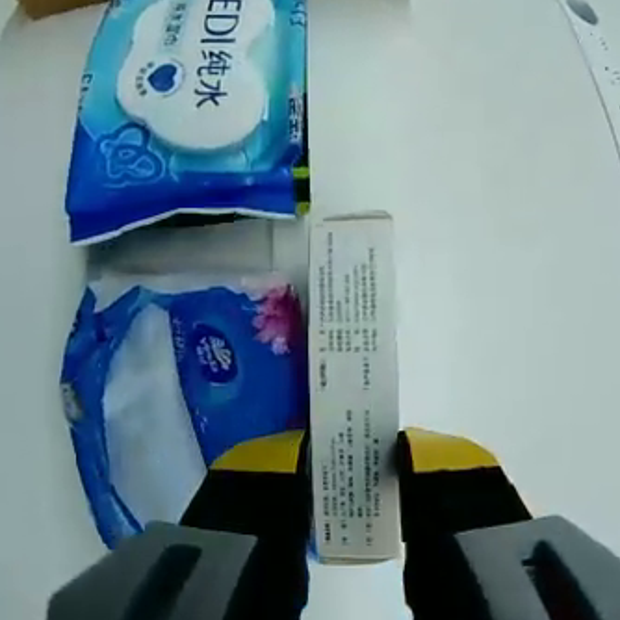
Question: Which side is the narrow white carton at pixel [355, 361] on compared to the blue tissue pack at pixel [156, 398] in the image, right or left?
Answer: right

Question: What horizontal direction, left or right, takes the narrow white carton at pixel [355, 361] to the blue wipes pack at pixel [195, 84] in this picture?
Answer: left

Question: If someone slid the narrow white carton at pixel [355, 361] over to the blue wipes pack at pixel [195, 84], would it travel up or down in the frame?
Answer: up

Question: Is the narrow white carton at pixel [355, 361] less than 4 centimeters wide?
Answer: yes

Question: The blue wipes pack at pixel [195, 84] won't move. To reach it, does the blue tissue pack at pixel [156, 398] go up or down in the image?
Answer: up

